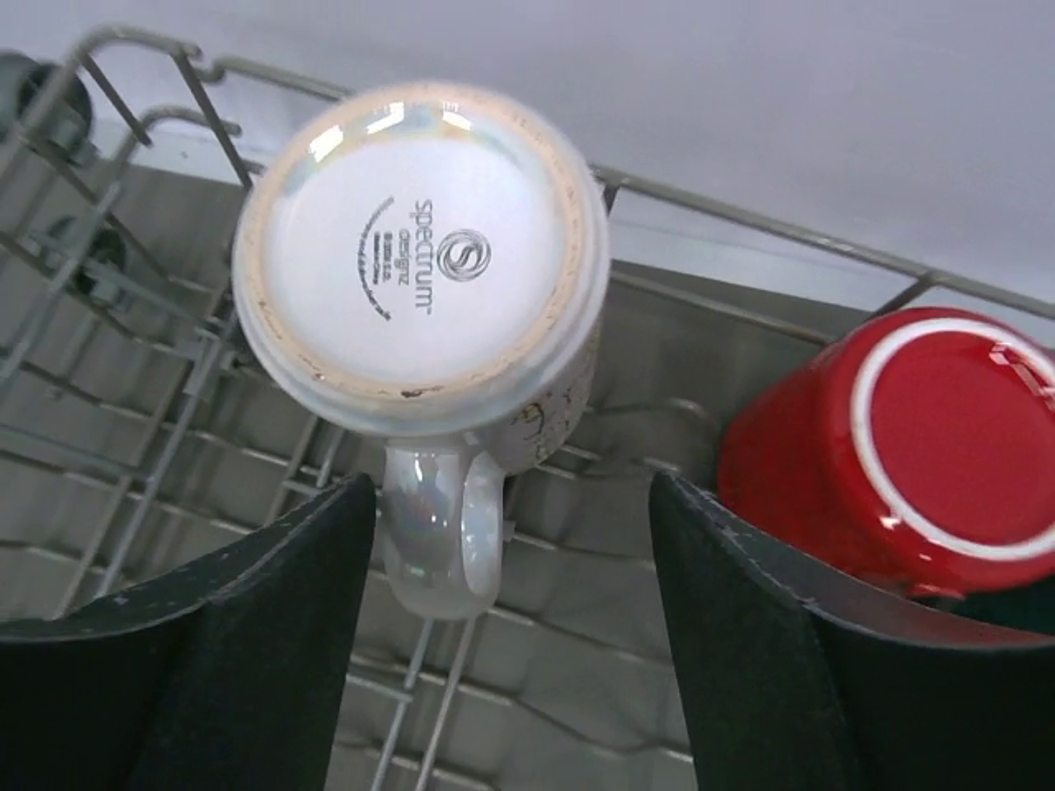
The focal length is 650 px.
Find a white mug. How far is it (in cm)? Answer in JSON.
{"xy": [422, 238], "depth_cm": 13.7}
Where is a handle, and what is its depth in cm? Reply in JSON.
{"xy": [440, 495], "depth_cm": 14.3}
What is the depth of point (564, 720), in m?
0.234
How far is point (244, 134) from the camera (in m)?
0.262
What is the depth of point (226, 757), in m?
0.075
